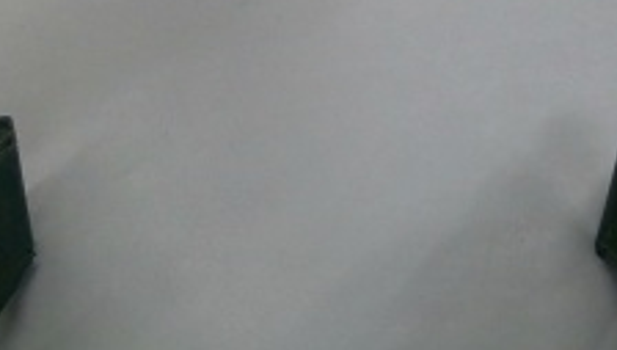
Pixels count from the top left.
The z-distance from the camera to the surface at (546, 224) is 10 centimetres.
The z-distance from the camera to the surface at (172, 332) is 9 centimetres.
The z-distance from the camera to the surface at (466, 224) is 10 centimetres.
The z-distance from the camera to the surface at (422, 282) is 10 centimetres.
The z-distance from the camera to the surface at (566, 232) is 10 centimetres.
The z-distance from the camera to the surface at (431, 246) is 10 centimetres.
